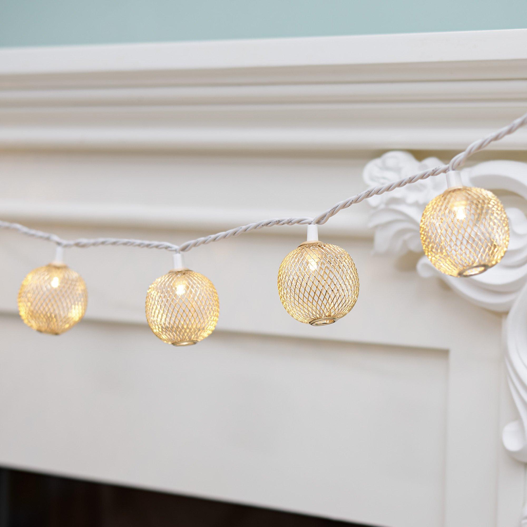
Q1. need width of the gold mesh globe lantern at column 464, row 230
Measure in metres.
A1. roughly 0.050 m

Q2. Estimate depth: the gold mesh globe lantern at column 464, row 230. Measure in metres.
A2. roughly 0.436 m

